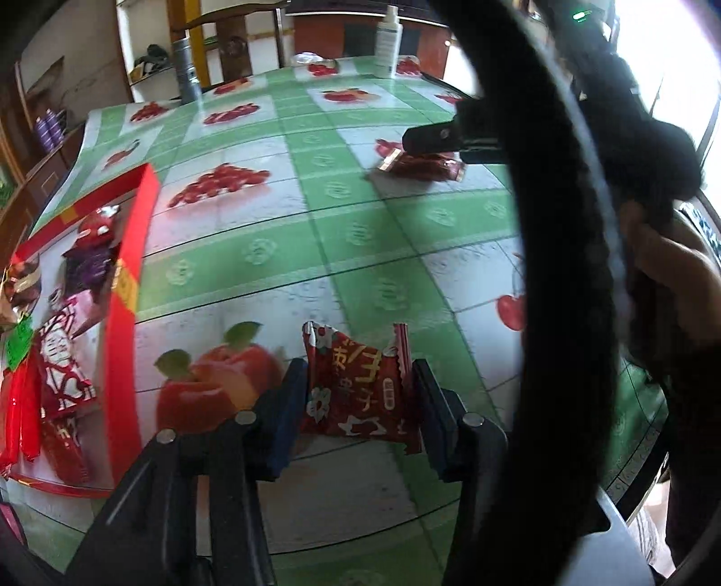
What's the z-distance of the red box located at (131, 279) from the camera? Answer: around 0.138 m
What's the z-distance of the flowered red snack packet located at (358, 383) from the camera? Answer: around 0.109 m
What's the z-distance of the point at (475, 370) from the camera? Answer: around 0.137 m
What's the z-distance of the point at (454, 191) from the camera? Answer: around 0.220 m
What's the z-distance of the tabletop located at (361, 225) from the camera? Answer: around 0.189 m
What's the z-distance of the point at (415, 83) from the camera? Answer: around 0.437 m
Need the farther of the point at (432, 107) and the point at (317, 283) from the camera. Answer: the point at (432, 107)
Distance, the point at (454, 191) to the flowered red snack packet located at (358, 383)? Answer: around 0.189 m
